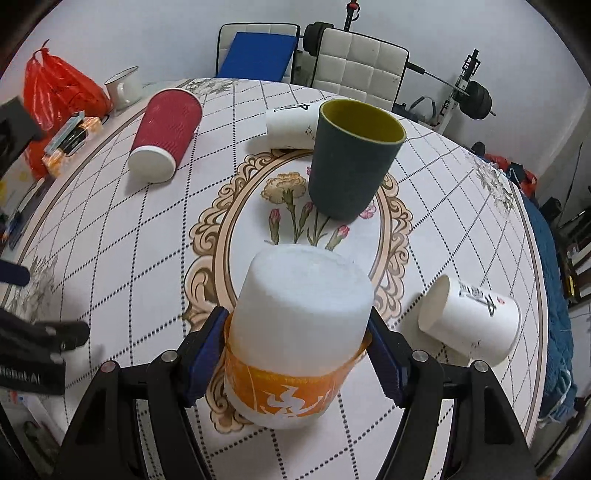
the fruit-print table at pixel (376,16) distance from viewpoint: Fruit-print table not found
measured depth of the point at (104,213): 21.4 centimeters
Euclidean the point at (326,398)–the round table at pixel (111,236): 26.5 centimeters
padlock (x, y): Not in view
